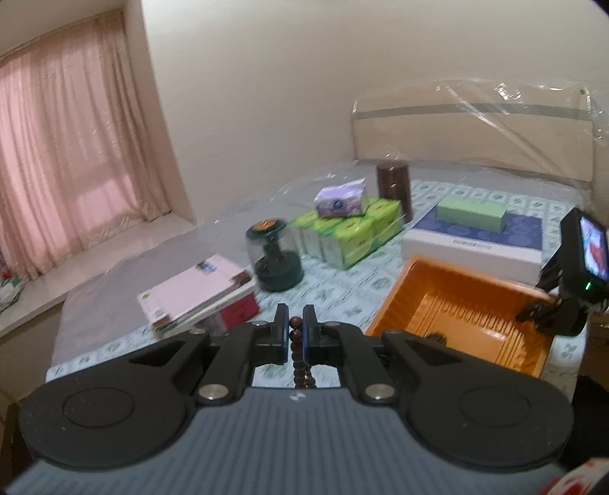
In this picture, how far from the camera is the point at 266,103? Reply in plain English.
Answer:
The z-distance from the camera to the point at 266,103 is 1.43 m.
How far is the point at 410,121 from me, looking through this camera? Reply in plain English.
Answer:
The range from the camera to the point at 410,121 is 1.49 m.
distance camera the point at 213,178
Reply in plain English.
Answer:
The image puts the point at 213,178 at a depth of 1.36 m.
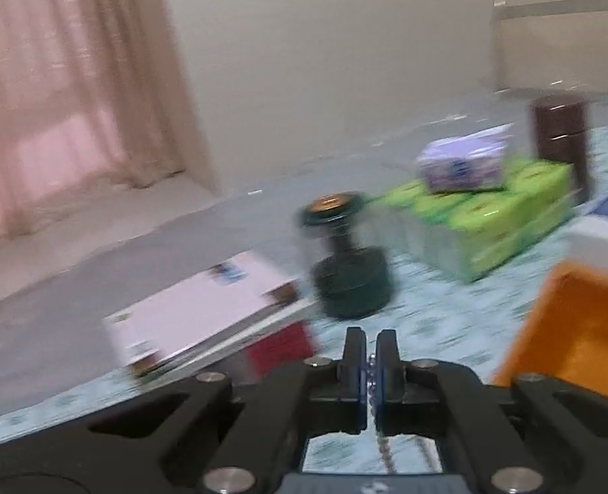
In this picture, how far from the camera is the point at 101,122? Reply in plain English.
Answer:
The z-distance from the camera to the point at 101,122 is 1.89 m.
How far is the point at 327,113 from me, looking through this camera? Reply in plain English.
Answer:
The range from the camera to the point at 327,113 is 1.50 m.
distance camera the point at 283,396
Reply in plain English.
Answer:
The image puts the point at 283,396 at a depth of 0.09 m.
